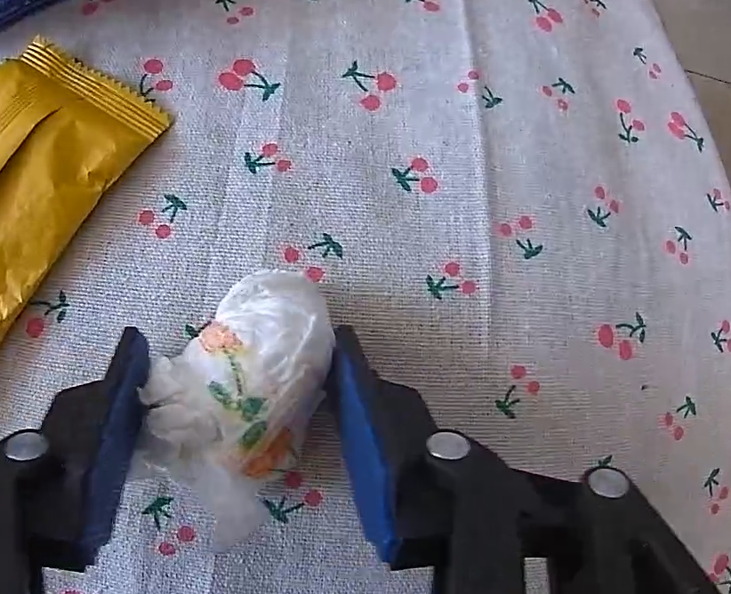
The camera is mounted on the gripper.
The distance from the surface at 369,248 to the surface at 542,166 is 5.9 cm.
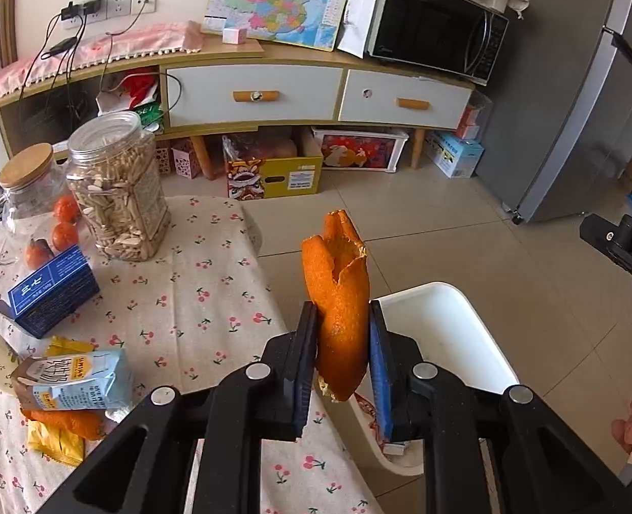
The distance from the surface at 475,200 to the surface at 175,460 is 123.5 cm.
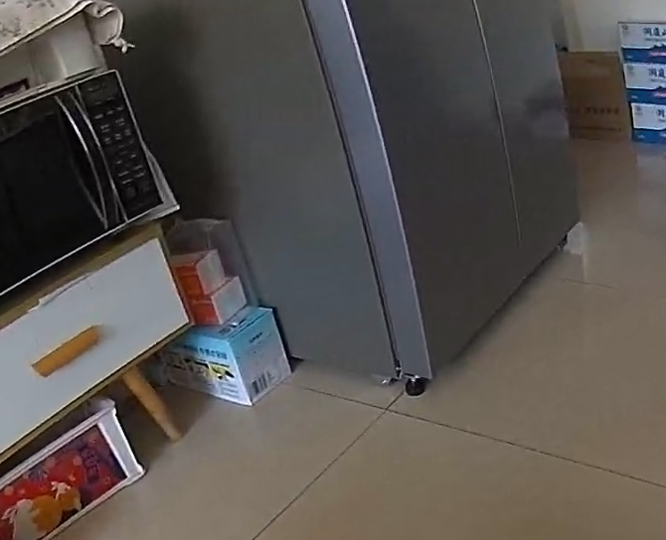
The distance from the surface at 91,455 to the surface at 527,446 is 72.6 cm.
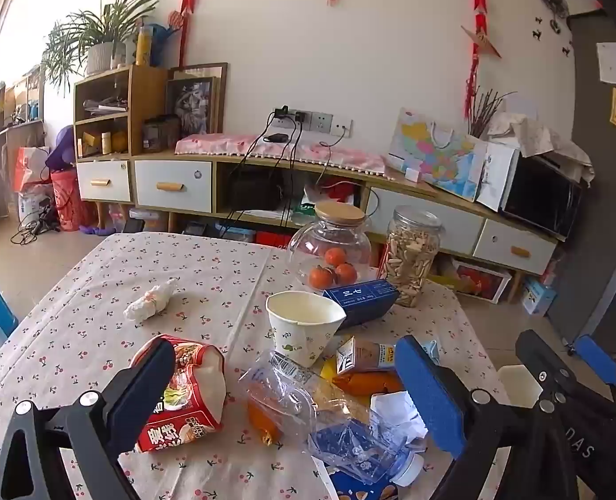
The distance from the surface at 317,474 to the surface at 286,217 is 85.6 cm.
